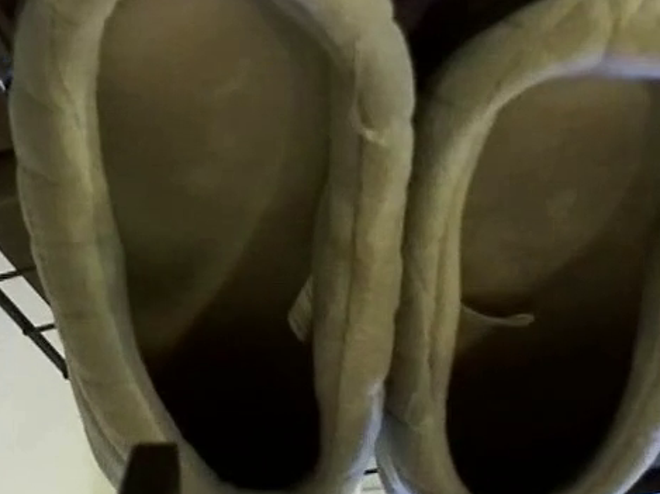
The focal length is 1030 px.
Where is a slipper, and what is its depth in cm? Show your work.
Location: (208, 52)
Edge pixels: (19, 181), (404, 199)
Apparent size = sqrt((404 - 19)^2 + (199 - 181)^2) = 385 px
Actual size: about 8.6 cm
Depth = focal length * actual size / apparent size = 1030 * 8.6 / 385 = 23.0 cm
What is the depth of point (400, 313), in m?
0.268
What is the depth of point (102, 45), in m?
0.210
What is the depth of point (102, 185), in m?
0.234
